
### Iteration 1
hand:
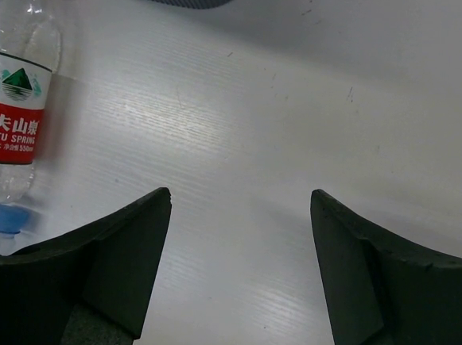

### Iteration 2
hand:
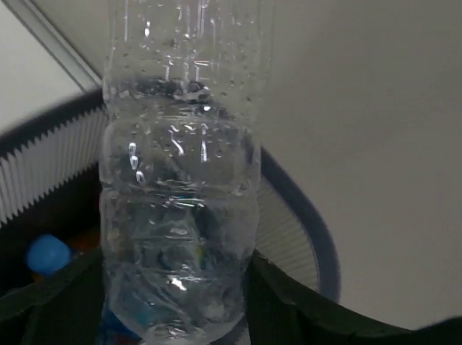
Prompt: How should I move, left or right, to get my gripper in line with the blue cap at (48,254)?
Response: The blue cap at (48,254) lies to the gripper's left.

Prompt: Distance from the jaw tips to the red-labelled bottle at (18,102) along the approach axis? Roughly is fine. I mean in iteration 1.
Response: The red-labelled bottle at (18,102) lies ahead of the gripper tips, along the gripper axis, by 12 centimeters.

